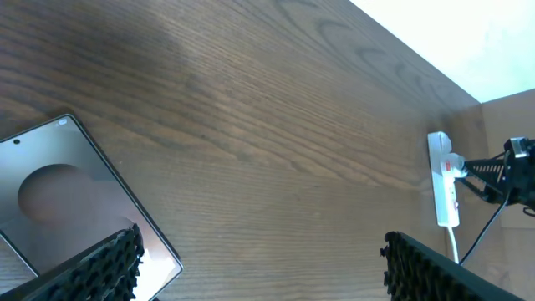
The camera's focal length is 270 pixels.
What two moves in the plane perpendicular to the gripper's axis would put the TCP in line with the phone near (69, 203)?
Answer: left 14.8 cm, down 5.1 cm
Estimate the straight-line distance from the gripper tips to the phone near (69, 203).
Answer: 18.1 cm
